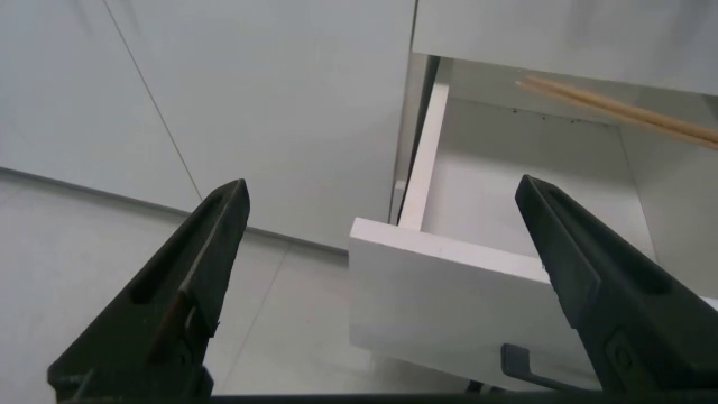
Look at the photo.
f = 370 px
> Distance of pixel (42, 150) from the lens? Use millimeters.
705 mm.
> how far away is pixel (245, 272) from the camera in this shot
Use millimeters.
752 mm.
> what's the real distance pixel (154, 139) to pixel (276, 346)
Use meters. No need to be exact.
0.41 m.
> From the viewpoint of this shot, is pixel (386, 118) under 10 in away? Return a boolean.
False
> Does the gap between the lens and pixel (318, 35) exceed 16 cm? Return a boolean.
True
